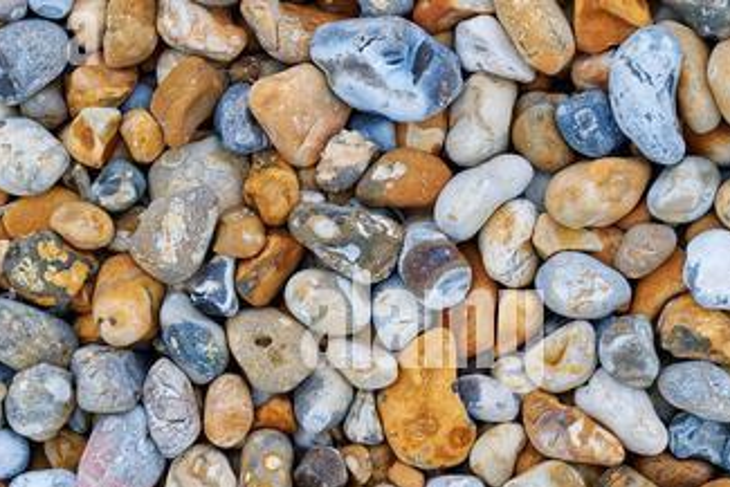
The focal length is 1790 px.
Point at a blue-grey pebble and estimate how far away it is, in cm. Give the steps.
Pixel: (387, 68)
Endpoints: (311, 41), (459, 90)
Size in the image = sqrt((459 - 311)^2 + (90 - 41)^2) = 156 px
Actual size: about 5.9 cm
Distance from the camera = focal length * actual size / size in the image = 1790 * 5.9 / 156 = 67.7 cm
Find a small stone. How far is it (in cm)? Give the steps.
Pixel: (427, 405)
Endpoints: (423, 335), (430, 467)
Size in the image = sqrt((430 - 423)^2 + (467 - 335)^2) = 132 px
Actual size: about 5.1 cm
Distance from the camera = focal length * actual size / size in the image = 1790 * 5.1 / 132 = 69.2 cm
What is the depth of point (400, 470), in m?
0.693
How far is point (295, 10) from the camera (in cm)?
69.6
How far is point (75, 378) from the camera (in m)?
0.686
